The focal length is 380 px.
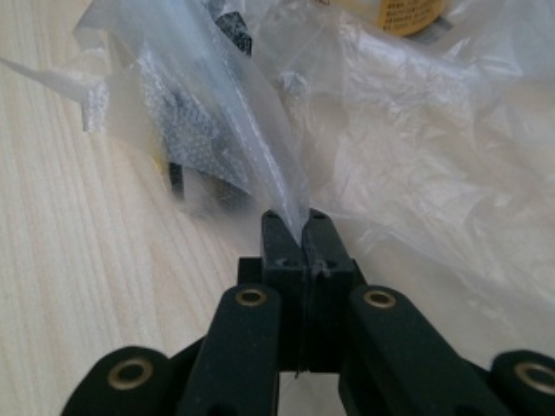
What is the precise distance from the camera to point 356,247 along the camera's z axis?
0.10m

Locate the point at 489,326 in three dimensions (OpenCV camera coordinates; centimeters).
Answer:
(5.9, 3.3, 10.8)

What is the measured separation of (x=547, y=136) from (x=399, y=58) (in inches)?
2.14

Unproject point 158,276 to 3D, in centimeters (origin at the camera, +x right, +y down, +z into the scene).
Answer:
(-3.9, 2.3, 12.2)

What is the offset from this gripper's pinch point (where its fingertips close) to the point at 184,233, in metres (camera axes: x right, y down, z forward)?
(-0.033, 0.002, 0.013)

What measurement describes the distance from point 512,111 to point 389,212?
0.186 ft

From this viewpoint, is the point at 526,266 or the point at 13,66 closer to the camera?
the point at 526,266

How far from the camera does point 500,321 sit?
0.11 metres

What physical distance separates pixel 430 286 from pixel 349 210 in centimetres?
3.3

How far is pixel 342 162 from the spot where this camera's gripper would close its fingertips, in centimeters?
3.3

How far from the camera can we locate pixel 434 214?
0.397 ft

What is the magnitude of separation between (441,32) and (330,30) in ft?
0.14

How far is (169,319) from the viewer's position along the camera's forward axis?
0.12 meters

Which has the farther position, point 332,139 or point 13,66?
point 13,66

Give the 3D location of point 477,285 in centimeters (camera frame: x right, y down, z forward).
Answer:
(5.8, 2.2, 11.2)

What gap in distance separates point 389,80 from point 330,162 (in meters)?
0.04

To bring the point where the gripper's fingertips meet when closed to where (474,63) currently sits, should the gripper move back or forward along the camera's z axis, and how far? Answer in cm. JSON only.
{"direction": "forward", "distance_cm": 2.6}

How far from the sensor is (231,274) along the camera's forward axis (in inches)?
4.47

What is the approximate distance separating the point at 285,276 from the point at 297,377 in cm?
2.2

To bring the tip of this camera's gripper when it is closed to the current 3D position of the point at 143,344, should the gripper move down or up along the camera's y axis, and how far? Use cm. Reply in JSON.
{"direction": "down", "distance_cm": 3.6}

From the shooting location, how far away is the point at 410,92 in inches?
5.35

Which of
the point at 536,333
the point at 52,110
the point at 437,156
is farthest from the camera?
the point at 52,110

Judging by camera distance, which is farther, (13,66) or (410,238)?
(13,66)

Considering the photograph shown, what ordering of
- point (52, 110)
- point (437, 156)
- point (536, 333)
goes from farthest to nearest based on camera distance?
point (52, 110)
point (437, 156)
point (536, 333)

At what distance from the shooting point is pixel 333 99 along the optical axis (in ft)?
0.44

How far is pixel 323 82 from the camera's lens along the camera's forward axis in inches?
5.25

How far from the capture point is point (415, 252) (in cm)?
11.7
